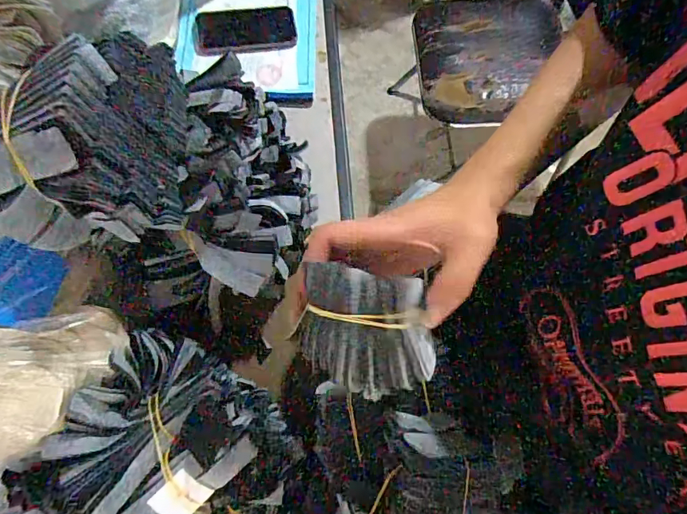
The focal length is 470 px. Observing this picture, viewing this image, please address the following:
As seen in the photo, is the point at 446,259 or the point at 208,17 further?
the point at 208,17

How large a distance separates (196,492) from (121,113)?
34.6cm

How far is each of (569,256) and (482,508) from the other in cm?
17.6

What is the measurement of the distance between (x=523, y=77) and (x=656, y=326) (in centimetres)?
108.0

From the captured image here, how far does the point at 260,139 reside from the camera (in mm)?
552

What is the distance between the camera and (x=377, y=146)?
1.517m

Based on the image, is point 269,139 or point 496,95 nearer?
point 269,139

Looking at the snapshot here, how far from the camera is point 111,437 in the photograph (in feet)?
1.550

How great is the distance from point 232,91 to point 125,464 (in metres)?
0.407

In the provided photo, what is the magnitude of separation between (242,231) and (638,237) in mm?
344

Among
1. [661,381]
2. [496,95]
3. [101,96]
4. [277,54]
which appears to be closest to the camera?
[661,381]

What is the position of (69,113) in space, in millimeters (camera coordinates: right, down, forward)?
(-206, -108, 365)

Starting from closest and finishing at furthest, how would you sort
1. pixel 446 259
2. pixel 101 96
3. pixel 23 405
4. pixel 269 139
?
pixel 446 259 → pixel 101 96 → pixel 23 405 → pixel 269 139

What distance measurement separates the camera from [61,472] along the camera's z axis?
45.6 cm

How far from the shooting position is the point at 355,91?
166.8cm

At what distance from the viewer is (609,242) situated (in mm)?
261

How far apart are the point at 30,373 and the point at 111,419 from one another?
3.29 inches

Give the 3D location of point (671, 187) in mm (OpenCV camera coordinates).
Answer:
(161, -34, 223)

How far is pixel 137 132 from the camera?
425 mm

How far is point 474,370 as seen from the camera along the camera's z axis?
325mm

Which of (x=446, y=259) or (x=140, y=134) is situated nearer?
(x=446, y=259)

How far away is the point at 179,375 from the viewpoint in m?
0.486

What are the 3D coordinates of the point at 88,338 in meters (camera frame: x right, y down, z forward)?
(-0.243, 0.078, 0.457)
